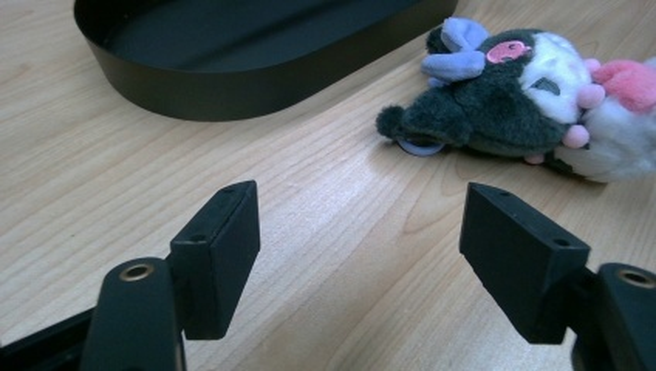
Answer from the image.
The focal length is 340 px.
<question>Using depth, how far is the surface at <269, 286> from the doll at <511, 99>?</question>
<answer>Close to 12.7 cm.</answer>
<question>How far away from the viewer does the doll at <511, 99> sit?</question>
<answer>The camera is 14.4 cm from the doll at <511, 99>.</answer>
<question>Camera-to-surface at <266, 104> range?</question>
<answer>Approximately 18.0 cm.</answer>
<question>Between the surface at <269, 286> and the surface at <409, 212>, which is at greater depth?</question>
<answer>My answer is the surface at <409, 212>.</answer>
<question>From the camera, how far is the surface at <415, 51>?</question>
<answer>Roughly 23.4 cm.</answer>
<question>When you look at this photo, can you tell me which of the two, the surface at <92, 294> or the surface at <324, 121>, is positioned farther away from the camera that took it?</question>
<answer>The surface at <324, 121> is farther.</answer>
<question>Could you estimate how far the surface at <506, 121> is from the camera?</question>
<answer>Maybe 14.6 cm.</answer>
